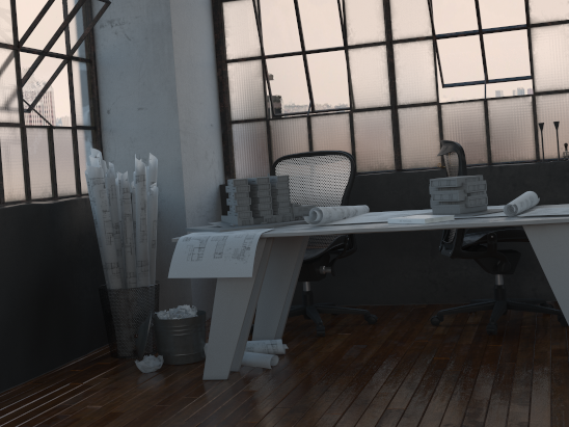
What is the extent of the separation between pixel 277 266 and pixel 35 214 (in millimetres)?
1352

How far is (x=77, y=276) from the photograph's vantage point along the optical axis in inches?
207

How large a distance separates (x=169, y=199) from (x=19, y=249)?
1.52 m

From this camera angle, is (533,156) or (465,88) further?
(465,88)

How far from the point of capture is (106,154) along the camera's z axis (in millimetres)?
6137

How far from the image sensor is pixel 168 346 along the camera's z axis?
4842 mm

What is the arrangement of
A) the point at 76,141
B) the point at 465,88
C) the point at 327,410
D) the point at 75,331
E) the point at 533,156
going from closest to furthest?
the point at 327,410 → the point at 75,331 → the point at 76,141 → the point at 533,156 → the point at 465,88

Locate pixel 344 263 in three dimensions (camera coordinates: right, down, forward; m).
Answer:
(0.41, 0.34, 6.45)

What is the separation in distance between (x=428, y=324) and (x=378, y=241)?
3.20ft

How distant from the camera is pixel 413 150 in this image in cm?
644

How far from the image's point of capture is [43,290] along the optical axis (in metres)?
4.86

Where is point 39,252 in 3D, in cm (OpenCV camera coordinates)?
(-131, 21, 485)

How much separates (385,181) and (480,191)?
5.59ft

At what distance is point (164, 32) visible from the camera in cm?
596

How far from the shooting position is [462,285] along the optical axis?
6.25m

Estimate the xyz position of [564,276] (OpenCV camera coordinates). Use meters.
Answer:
(1.18, 0.27, 4.00)

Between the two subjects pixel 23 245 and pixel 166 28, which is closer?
pixel 23 245

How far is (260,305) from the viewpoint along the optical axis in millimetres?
5172

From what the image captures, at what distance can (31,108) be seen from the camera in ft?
18.2

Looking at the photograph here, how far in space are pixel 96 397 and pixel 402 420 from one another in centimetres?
148

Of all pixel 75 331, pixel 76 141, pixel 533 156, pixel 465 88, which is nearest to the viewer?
pixel 75 331

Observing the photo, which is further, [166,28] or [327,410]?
[166,28]

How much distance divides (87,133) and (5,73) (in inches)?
39.1
